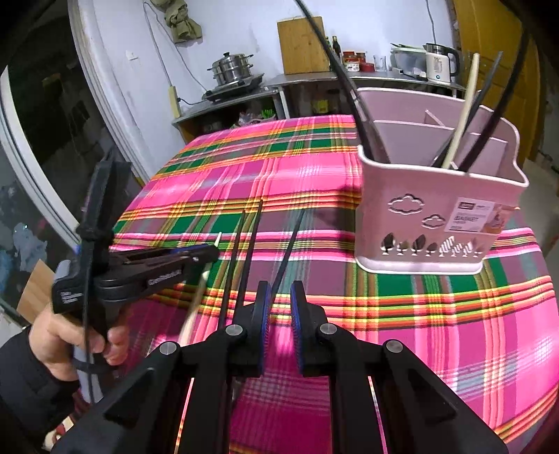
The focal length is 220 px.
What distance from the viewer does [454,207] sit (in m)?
0.112

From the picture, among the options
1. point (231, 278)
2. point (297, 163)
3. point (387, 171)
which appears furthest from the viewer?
point (297, 163)

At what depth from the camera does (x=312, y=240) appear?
0.225m

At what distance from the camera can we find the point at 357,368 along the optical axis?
0.187 feet

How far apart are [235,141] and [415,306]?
19.48 inches

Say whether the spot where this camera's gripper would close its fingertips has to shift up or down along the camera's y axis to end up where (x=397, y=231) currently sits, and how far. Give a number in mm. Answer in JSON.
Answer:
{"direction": "up", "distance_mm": 39}

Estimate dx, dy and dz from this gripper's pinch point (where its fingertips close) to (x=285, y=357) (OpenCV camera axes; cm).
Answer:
(0.5, 6.2, 2.4)

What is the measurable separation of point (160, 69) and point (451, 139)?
1.565 m

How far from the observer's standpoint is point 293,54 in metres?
1.075

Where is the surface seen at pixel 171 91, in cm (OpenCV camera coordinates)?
(-69.4, -93.2, 103.7)

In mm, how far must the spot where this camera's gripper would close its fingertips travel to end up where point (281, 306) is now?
63

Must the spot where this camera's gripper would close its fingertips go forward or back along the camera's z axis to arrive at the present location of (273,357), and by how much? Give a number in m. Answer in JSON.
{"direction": "forward", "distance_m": 0.026}

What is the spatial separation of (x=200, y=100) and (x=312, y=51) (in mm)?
918

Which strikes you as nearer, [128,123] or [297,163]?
[297,163]

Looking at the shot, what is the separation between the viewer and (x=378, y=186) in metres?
0.124

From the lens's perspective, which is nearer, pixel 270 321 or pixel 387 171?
pixel 387 171

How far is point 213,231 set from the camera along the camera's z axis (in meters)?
0.277

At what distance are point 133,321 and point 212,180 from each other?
0.890ft

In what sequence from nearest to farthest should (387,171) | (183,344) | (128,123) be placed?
(387,171) < (183,344) < (128,123)

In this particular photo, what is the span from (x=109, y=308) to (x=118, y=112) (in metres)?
1.302

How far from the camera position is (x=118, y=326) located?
0.124 metres

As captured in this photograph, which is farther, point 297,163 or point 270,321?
point 297,163

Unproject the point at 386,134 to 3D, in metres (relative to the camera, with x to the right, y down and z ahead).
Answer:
(0.081, -0.075, 0.133)

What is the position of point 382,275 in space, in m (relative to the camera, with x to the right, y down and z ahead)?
(0.096, 0.037, 0.179)

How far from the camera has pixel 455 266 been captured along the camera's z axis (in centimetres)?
15.3

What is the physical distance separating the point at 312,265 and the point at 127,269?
6.41 inches

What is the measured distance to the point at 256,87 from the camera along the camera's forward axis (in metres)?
1.111
